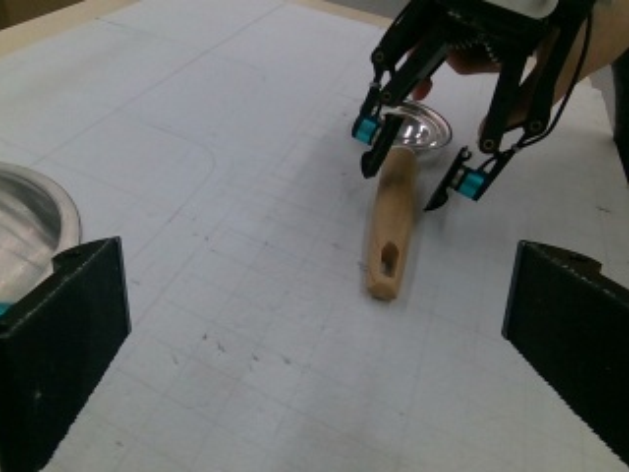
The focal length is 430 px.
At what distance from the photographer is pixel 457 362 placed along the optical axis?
21.0 centimetres

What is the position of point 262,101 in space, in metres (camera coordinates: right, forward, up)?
(-0.044, 0.354, 0.112)

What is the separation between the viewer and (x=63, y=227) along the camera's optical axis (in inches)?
8.58

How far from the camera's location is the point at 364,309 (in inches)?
8.72

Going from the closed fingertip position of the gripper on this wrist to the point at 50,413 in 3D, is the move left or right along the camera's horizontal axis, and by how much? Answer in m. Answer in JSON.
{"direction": "left", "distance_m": 0.041}

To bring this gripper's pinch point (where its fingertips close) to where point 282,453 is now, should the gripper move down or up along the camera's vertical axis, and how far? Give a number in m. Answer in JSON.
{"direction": "down", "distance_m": 0.077}

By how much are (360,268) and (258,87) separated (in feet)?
0.684

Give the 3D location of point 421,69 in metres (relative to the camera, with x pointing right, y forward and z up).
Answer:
(0.059, 0.244, 0.093)

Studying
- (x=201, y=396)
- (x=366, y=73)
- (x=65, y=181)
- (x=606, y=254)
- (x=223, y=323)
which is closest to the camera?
(x=201, y=396)

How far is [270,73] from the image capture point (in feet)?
1.280

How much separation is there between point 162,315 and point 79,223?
0.078 meters

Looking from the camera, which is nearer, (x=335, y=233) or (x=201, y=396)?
(x=201, y=396)

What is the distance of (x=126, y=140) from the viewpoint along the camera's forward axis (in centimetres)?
28.5

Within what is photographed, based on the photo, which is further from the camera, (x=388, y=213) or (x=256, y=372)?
(x=388, y=213)

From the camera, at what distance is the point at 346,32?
49.6 cm

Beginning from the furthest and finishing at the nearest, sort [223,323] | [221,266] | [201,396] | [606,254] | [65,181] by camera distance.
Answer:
[606,254], [65,181], [221,266], [223,323], [201,396]

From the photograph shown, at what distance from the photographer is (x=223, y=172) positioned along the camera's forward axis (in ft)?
0.914

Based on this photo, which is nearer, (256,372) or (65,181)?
(256,372)

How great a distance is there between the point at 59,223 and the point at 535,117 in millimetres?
256

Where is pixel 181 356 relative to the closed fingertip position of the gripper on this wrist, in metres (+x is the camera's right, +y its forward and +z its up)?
(-0.057, 0.070, -0.046)

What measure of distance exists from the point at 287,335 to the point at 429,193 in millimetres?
155

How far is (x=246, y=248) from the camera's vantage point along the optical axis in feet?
0.772

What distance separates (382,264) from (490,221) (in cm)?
10.0

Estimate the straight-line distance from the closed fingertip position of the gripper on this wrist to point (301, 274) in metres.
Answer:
0.117

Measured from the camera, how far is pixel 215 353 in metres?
0.188

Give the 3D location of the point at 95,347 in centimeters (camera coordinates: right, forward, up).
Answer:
(-4.3, 7.9, -2.2)

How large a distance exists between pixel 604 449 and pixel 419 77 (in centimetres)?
19.9
